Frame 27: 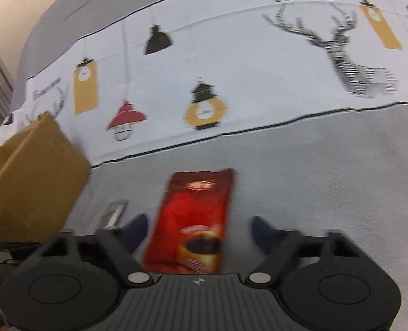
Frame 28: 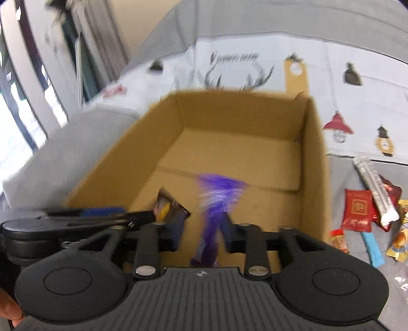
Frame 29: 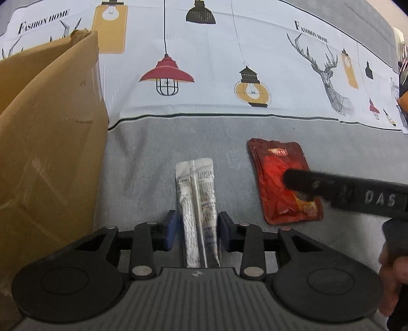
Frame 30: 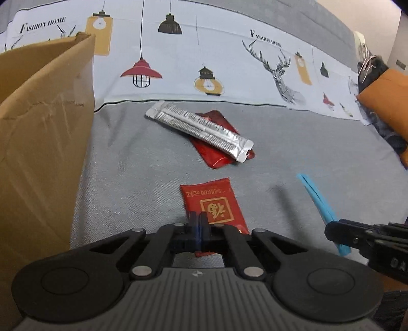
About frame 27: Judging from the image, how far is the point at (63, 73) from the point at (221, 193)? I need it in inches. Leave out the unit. 18.0
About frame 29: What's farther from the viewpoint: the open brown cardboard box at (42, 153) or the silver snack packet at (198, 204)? silver snack packet
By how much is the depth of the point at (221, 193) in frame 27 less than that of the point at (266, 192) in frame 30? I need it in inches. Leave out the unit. 1.9
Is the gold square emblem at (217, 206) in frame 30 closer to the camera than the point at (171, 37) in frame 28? Yes
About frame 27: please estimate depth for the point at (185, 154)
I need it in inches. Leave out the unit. 9.8
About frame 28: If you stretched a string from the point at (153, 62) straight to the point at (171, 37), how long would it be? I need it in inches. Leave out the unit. 4.5
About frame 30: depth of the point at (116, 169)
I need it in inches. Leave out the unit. 7.7
